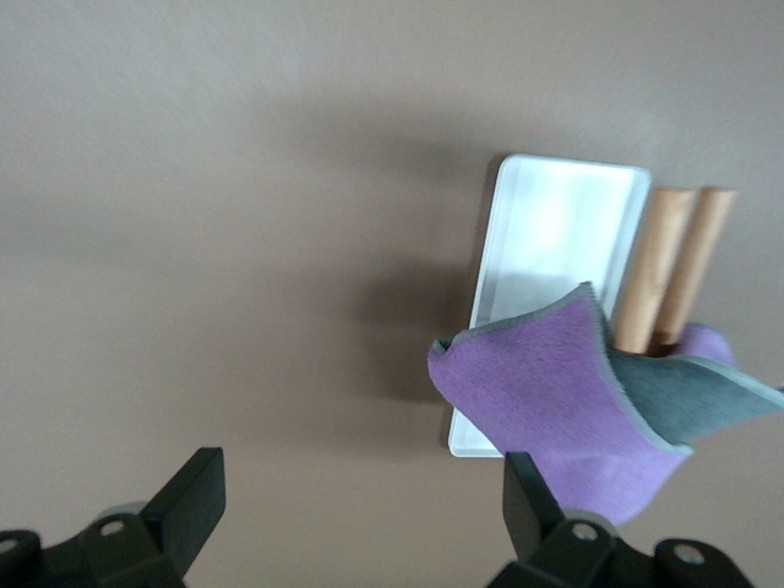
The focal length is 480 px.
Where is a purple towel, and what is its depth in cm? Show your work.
Location: (532, 380)
Edges: (504, 321), (625, 519)
Size in pixels = sqrt((625 - 504)^2 + (519 - 321)^2) = 232 px
True size: about 12.8 cm
Distance = focal length * true size / size in pixels = 480 * 12.8 / 232 = 26.5 cm
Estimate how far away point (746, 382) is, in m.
0.22
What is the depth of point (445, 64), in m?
0.28
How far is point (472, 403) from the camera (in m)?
0.27
